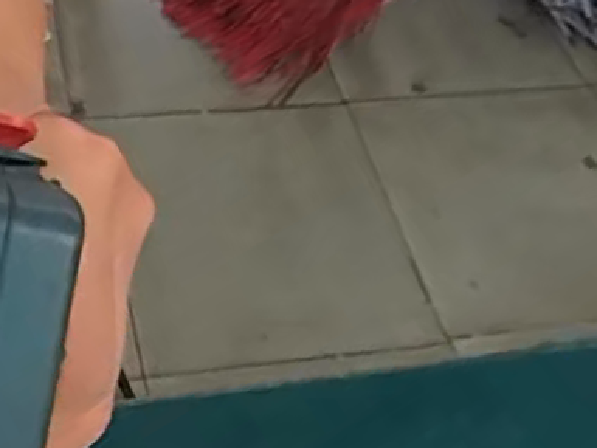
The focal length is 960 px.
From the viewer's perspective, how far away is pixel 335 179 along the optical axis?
4.696 feet

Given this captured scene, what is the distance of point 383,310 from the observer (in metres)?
1.319

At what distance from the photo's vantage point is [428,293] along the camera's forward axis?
1.253 metres

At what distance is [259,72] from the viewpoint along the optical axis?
1.508m

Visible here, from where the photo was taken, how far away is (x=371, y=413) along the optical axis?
310 mm

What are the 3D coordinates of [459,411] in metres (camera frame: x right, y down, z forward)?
(0.049, 0.057, 0.314)

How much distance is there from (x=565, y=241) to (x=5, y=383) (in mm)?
1205

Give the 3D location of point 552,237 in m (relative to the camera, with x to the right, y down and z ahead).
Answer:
(0.321, 0.015, 1.307)

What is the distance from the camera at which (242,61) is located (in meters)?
1.491

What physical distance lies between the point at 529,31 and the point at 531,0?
0.179 feet

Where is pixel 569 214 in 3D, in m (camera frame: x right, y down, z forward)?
(0.347, -0.015, 1.321)

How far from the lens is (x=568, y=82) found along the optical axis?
5.438ft

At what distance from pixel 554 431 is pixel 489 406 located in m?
0.020

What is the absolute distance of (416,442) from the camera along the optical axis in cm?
30.5

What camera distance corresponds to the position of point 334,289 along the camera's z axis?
1.401 meters

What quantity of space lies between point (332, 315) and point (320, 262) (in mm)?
83
